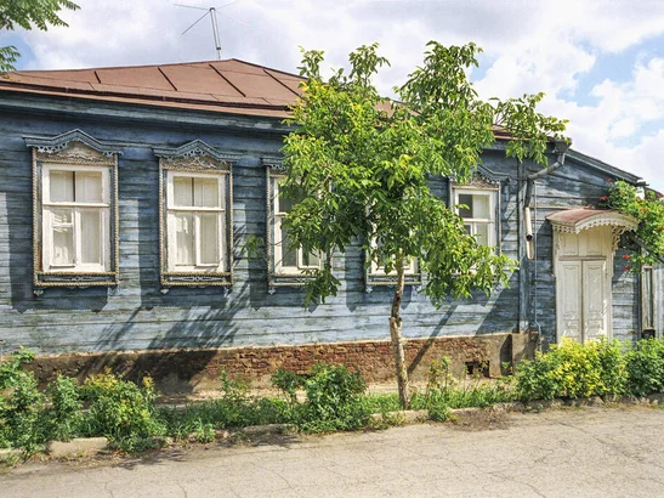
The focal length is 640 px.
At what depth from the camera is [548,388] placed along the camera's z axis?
906cm

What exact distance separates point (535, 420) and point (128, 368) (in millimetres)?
5951

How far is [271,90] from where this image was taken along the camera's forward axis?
38.9 ft

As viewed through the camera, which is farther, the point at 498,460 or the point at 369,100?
the point at 369,100

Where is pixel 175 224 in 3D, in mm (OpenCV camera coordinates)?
(-2467, -393, 10073)

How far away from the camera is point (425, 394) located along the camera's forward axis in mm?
9158

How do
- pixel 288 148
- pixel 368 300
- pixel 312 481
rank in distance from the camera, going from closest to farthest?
pixel 312 481, pixel 288 148, pixel 368 300

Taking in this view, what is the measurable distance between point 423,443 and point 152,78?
7720 mm

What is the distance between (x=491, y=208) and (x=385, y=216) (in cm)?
525

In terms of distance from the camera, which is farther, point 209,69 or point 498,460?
point 209,69

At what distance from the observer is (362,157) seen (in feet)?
25.0

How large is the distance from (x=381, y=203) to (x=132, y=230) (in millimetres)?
4319

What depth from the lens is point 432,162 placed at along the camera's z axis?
7624mm

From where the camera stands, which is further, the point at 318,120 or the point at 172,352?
the point at 172,352

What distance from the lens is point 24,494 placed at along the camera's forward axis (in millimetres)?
5740

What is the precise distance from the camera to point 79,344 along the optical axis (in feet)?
31.0

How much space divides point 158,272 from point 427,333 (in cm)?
495

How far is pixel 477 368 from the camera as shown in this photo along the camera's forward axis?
12073 millimetres

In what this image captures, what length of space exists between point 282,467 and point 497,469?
220 centimetres

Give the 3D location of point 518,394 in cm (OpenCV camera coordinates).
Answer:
(268, 208, 911)

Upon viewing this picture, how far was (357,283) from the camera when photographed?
1122cm

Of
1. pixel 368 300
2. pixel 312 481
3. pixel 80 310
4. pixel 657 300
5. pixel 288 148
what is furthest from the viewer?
pixel 657 300

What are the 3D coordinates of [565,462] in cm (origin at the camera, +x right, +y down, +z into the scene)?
(250, 228, 680)
